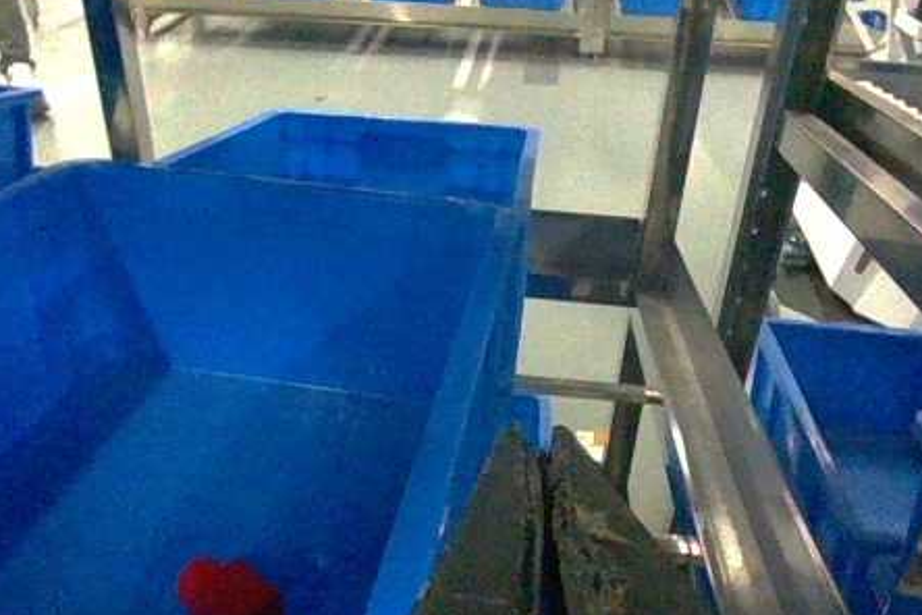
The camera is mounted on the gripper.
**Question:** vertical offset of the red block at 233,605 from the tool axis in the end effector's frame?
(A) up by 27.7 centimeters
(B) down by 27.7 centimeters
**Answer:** B

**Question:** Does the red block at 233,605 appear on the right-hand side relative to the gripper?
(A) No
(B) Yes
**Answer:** A

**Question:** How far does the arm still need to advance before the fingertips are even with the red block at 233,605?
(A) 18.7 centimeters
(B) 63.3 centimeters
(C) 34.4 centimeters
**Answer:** A

